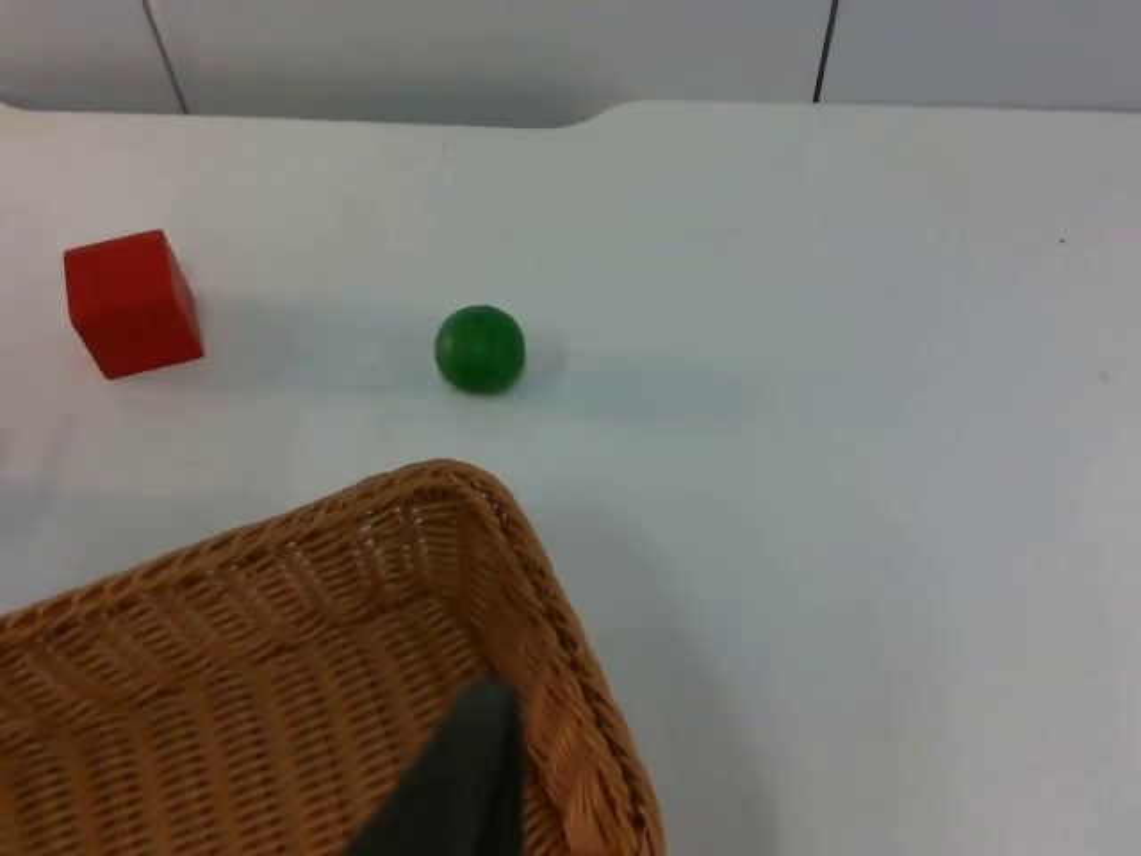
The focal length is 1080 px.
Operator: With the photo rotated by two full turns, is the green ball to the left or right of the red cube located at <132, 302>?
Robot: Right.
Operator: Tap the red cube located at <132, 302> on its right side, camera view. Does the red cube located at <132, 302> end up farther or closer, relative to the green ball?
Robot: Farther.
